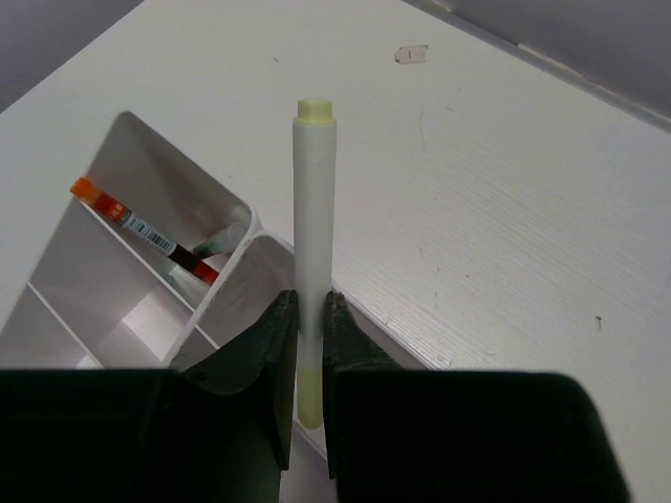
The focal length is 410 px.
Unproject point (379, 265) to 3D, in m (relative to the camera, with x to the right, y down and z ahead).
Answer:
(0.037, 0.007, 0.298)

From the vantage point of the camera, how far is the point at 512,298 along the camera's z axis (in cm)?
28.2

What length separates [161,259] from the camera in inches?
10.33

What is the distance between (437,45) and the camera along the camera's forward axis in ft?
1.22

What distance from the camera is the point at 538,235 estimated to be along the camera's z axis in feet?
0.98

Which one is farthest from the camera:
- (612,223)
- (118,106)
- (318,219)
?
(118,106)

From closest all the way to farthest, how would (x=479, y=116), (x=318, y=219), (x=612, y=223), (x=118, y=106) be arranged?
(x=318, y=219) < (x=612, y=223) < (x=479, y=116) < (x=118, y=106)

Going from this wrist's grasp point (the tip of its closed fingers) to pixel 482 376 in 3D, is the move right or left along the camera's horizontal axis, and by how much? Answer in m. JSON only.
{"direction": "right", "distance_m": 0.018}

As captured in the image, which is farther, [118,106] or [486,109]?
[118,106]

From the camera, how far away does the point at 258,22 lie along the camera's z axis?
40.1cm

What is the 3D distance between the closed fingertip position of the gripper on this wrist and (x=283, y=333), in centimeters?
4.9

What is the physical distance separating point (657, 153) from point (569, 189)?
0.08 meters

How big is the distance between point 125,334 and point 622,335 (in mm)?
337

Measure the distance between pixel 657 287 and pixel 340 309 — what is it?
270mm

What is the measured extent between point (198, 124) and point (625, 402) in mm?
378

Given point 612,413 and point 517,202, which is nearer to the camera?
point 612,413

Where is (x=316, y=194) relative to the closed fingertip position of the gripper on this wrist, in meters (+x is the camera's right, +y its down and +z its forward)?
(0.002, -0.037, -0.013)

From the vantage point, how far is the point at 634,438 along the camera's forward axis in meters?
0.24

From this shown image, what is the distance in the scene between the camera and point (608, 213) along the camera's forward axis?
299mm

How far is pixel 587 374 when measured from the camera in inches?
10.24

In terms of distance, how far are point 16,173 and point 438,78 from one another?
0.38m

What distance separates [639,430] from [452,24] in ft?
1.19

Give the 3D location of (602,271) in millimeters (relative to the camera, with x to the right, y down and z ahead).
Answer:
(191, 11, 284)

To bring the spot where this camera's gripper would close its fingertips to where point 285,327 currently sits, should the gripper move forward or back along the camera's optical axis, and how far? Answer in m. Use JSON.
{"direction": "back", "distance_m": 0.043}

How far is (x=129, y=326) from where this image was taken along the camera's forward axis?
0.962 feet

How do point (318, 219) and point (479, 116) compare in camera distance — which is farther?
point (479, 116)

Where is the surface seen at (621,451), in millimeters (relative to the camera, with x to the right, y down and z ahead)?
(175, 117, 243)
